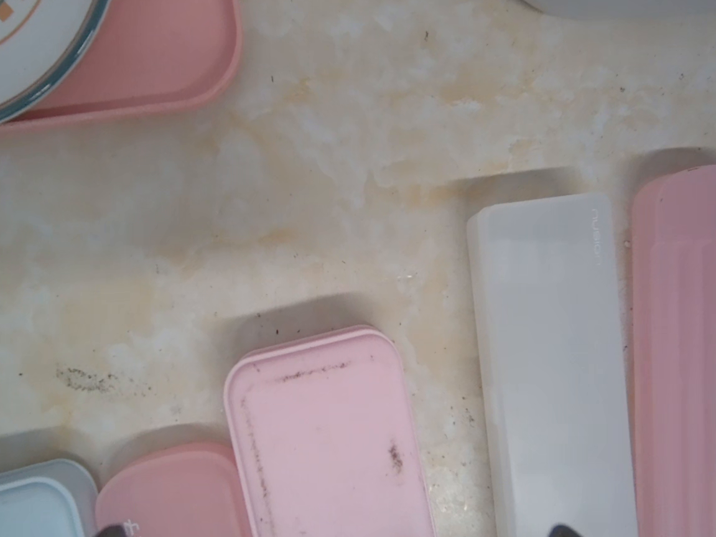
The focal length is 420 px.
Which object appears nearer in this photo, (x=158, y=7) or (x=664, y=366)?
(x=158, y=7)

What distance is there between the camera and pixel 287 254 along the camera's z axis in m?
0.225

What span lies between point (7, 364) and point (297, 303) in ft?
0.512

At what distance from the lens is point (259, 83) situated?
8.87 inches

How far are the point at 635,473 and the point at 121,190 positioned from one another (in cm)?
33.3

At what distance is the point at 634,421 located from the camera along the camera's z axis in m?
0.262

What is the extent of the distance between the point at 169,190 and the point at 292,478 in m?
0.153

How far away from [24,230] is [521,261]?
260mm

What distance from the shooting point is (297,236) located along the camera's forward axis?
0.743 ft

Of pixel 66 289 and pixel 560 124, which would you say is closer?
pixel 66 289

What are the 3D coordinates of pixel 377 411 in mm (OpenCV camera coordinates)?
(8, 66, 202)

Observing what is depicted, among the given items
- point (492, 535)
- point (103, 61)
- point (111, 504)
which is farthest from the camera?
point (492, 535)

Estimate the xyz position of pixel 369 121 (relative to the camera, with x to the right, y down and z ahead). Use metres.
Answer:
(0.005, -0.074, 0.234)

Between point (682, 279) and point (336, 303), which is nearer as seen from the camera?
point (336, 303)

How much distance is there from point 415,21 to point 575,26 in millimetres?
91

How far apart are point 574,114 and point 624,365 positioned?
140 mm

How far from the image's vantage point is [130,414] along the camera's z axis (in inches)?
8.26

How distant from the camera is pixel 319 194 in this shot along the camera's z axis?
22.9cm

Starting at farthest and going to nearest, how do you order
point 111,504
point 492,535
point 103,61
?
1. point 492,535
2. point 103,61
3. point 111,504

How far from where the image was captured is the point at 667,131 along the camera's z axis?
26.2 cm

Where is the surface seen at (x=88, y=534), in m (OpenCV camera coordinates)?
(-0.132, 0.120, 0.183)

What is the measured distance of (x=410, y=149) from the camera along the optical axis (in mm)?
238

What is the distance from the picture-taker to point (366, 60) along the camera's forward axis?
0.770 ft
